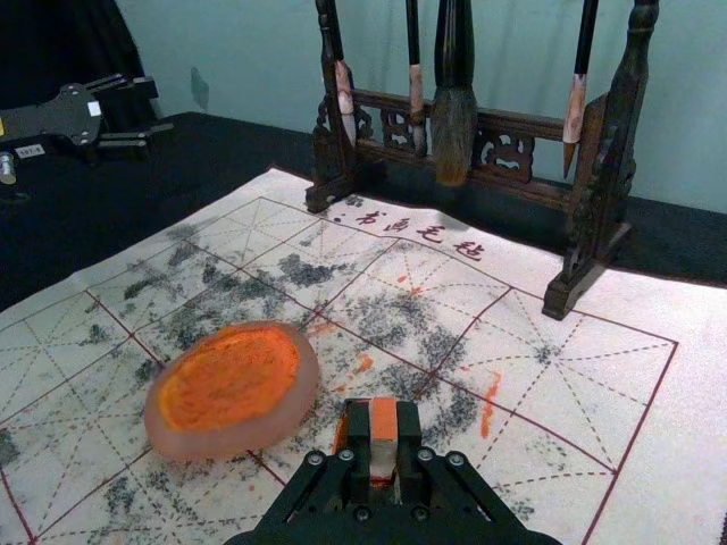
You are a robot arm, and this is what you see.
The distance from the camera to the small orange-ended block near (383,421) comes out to 155 mm.
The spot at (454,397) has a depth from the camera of 242 mm.
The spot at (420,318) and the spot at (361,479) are 162 mm apart.
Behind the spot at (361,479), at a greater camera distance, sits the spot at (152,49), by 677 mm.
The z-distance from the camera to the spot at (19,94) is 794 mm.
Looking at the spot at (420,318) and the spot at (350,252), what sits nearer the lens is the spot at (420,318).
